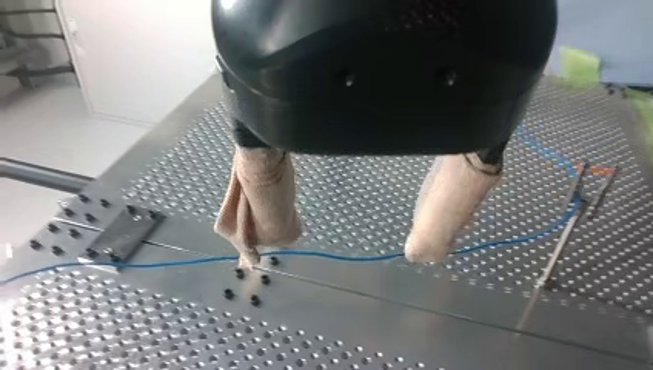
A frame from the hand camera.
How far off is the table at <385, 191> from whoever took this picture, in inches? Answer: The table at <385, 191> sits about 26.1 in away.
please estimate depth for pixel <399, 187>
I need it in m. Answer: It's roughly 0.674 m from the lens.
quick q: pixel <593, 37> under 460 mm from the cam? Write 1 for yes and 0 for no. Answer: 0
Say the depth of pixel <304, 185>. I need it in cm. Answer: Around 66.4 cm.
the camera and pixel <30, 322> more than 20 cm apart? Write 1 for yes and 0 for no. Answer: 1
